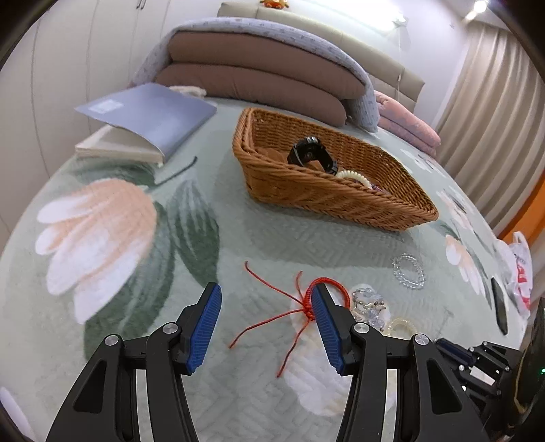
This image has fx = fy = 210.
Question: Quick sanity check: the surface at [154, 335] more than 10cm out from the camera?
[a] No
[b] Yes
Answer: [a]

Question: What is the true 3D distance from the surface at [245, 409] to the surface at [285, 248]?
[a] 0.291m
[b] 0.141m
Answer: [b]

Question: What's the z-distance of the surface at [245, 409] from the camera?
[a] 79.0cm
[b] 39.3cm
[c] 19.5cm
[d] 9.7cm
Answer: [d]

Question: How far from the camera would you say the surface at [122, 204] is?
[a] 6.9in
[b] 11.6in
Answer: [a]

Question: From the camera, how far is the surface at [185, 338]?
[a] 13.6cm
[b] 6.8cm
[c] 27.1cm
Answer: [b]

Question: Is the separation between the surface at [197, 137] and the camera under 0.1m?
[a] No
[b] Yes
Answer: [a]

